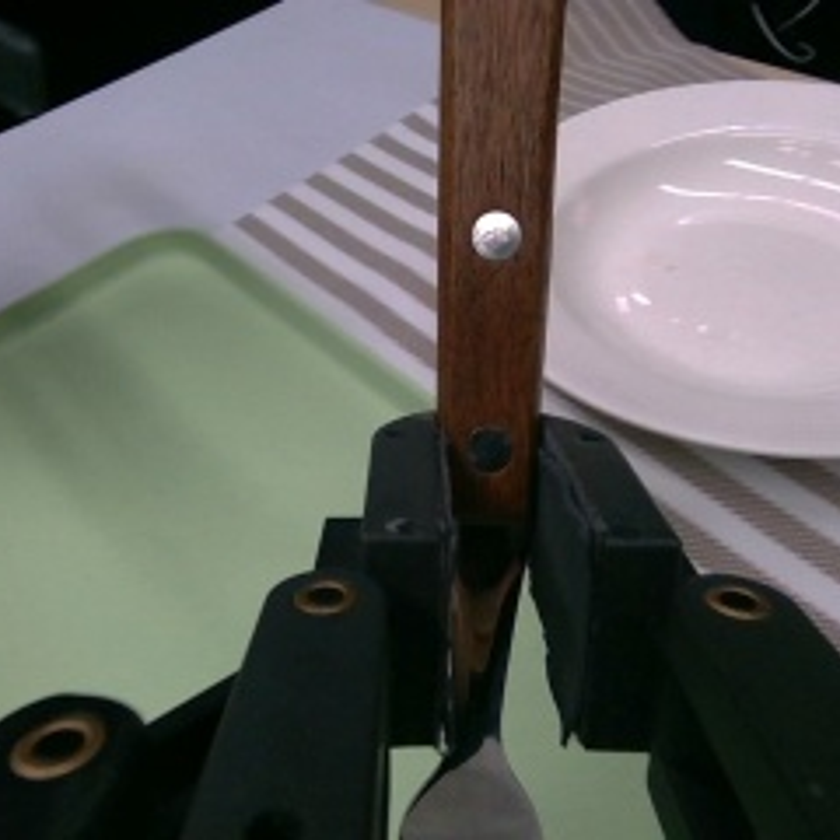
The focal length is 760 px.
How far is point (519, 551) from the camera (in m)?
0.089
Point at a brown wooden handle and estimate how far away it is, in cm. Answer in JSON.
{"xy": [488, 411], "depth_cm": 8.4}
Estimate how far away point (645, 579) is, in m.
0.070
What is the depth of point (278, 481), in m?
0.267
